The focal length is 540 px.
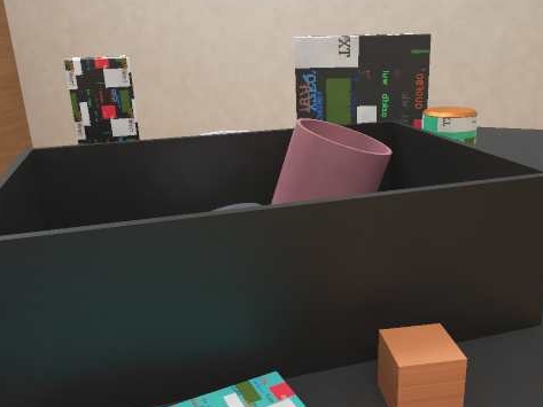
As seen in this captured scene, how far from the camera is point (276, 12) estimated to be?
2764 mm

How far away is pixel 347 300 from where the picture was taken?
34.9 cm

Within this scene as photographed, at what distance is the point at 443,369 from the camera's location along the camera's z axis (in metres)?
0.297

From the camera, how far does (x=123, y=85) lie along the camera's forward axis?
61.0 centimetres

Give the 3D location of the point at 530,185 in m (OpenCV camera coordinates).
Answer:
(0.178, -0.013, 0.358)

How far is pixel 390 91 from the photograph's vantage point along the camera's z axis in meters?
0.694

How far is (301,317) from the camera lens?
1.129 feet

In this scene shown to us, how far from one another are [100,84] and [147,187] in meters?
0.137

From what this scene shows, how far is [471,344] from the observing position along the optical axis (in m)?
0.379

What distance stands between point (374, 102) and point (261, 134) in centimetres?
20.8

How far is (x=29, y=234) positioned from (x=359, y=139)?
11.85 inches

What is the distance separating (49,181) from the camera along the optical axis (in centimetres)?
53.0

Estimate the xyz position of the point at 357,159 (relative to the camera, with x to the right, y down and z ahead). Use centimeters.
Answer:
(6.9, -3.5, 42.5)

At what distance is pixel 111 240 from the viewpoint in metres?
0.301

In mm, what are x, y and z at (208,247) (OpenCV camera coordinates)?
(-36, 25, 316)
